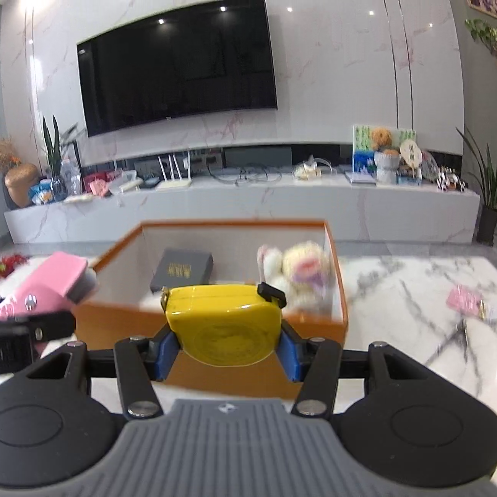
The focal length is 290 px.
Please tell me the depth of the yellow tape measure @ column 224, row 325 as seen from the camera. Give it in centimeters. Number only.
11.5
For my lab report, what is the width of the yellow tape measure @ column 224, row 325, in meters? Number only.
0.046
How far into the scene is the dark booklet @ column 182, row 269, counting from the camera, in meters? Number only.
0.402
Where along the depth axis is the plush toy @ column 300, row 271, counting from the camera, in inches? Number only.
11.5
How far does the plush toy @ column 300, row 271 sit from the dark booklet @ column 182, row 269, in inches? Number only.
7.0
